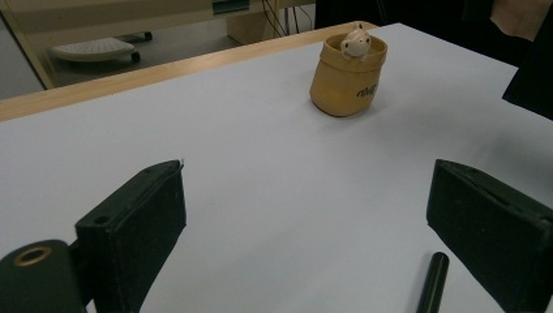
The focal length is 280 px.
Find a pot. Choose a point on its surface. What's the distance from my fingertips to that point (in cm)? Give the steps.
Where the fingertips would meet: pixel (301, 175), depth ≈ 11.4 cm
Pot: pixel (348, 73), depth ≈ 31.3 cm
Forward = object depth - fingertip depth = 31.3 - 11.4 = 19.9 cm
Right of the fingertips ≈ 7.0 cm
Down from the fingertips ≈ -9.9 cm
Straight-line distance = √(forward² + right² + down²) = √(19.9² + 7.0² + (-9.9)²) = 23.3 cm
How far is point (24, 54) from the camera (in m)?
1.082
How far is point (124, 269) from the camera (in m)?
0.062
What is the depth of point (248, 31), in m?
1.871
